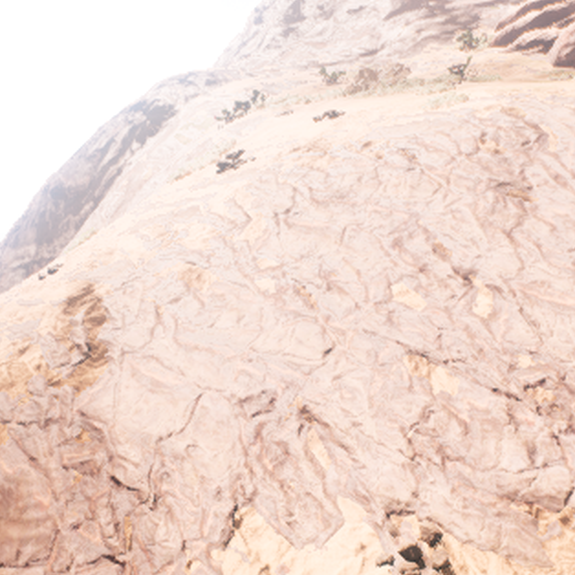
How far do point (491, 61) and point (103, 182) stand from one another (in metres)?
14.8

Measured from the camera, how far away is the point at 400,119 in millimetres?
10664

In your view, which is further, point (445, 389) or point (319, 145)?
point (319, 145)

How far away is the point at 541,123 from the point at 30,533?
8.53 meters

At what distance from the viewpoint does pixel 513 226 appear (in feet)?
24.6

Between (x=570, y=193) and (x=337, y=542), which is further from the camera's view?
(x=570, y=193)

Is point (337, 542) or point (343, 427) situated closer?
point (337, 542)

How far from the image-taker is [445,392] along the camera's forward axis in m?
5.46

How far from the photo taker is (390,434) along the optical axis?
5.08m

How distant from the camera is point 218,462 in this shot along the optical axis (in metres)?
4.98

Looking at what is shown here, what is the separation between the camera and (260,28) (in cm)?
3676

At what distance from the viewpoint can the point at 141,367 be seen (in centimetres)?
601

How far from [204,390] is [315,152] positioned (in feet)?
18.2

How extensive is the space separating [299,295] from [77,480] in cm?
322

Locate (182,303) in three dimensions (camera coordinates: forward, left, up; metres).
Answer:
(6.98, 1.27, -0.23)

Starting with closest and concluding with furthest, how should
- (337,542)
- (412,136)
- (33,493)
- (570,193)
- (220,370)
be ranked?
(337,542) → (33,493) → (220,370) → (570,193) → (412,136)

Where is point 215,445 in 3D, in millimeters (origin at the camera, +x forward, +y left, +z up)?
(5134, 663, -1455)

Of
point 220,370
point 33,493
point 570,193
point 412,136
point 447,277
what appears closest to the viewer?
point 33,493

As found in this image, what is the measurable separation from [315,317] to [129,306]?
7.46 feet

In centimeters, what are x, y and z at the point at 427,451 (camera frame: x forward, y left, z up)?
(490, -119, -142)

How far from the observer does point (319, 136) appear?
1100 centimetres

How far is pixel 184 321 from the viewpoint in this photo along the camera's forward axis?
6.66 meters

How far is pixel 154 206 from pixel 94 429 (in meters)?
6.10
